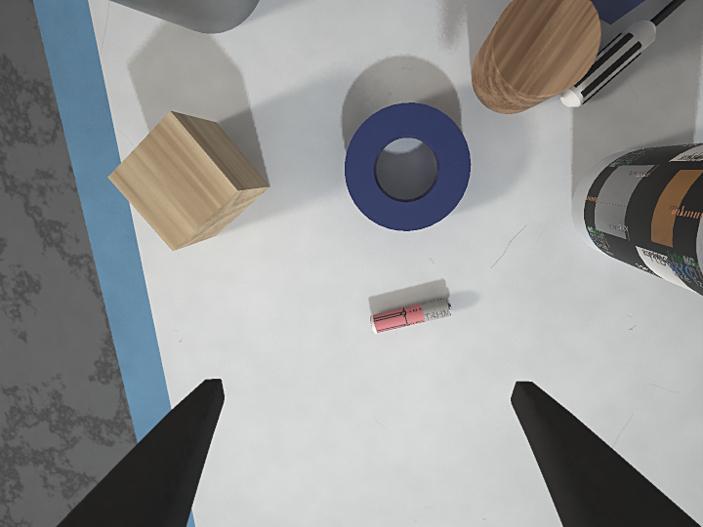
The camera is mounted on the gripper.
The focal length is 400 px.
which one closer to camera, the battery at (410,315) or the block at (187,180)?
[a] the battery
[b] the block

[b]

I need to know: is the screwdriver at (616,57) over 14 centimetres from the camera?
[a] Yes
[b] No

[a]

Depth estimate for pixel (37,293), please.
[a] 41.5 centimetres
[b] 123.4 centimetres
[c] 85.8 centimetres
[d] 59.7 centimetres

[b]

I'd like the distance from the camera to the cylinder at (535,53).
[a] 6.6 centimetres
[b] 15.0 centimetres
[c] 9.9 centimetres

[b]

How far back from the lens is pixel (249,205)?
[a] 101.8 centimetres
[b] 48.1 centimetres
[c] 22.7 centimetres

[c]

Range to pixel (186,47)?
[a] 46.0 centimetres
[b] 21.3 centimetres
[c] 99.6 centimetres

[b]

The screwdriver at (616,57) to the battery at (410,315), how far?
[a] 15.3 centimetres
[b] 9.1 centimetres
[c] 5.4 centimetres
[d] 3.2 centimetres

[a]

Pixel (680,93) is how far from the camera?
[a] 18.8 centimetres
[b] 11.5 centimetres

[a]

